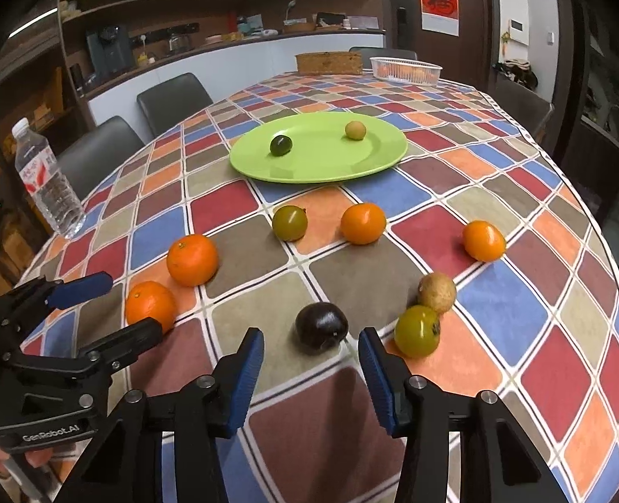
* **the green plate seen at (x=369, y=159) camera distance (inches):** 10.2
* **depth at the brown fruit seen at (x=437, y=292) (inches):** 5.1
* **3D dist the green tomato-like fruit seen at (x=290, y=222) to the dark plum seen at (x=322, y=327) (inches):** 3.4
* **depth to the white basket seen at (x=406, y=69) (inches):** 24.2
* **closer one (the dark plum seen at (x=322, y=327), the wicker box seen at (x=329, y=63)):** dark plum
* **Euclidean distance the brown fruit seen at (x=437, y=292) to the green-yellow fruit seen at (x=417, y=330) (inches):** 1.1
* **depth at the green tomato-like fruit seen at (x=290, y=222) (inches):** 7.3
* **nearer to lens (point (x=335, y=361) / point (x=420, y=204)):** point (x=335, y=361)
